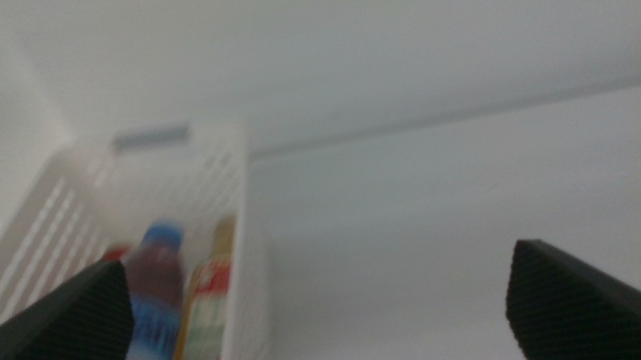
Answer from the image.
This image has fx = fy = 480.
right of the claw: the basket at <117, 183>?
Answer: No.
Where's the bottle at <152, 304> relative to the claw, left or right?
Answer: Left.
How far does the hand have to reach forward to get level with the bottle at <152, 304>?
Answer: 18.7 centimeters.
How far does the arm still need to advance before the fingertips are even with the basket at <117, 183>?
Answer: 34.0 centimeters.
